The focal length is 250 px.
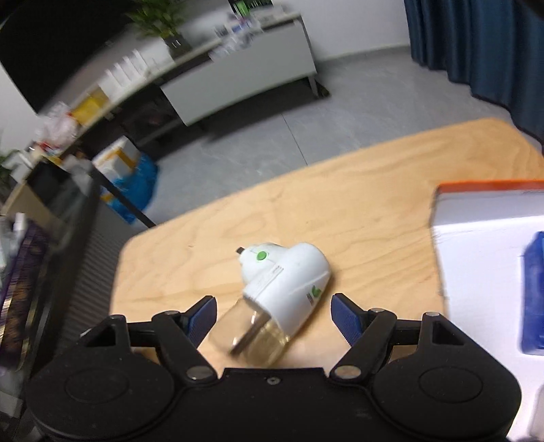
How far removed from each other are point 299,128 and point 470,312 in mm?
981

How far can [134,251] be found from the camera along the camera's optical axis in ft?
0.994

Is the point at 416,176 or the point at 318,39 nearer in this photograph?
the point at 416,176

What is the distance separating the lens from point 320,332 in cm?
17.7

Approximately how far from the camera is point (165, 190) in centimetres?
105.4

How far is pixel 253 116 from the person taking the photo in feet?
3.772

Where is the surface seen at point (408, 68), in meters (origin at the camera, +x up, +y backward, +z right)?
(0.954, -1.048, 0.754)

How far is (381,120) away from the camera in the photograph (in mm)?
865

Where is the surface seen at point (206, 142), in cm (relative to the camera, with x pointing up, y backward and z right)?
(46.7, -115.5, -33.1)

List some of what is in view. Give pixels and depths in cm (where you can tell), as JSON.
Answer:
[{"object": "blue pack", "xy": [534, 292]}, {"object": "white plug-in mosquito repeller", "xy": [286, 279], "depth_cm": 15.9}, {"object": "table", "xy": [374, 190], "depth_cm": 22.9}]

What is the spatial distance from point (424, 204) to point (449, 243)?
47 millimetres

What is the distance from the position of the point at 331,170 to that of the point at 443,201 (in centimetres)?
12.8

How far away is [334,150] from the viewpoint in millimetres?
843

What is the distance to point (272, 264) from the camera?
174 mm

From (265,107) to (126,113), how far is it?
694 millimetres

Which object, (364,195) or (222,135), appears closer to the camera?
(364,195)

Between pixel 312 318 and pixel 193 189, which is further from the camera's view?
pixel 193 189

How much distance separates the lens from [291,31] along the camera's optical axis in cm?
71.0
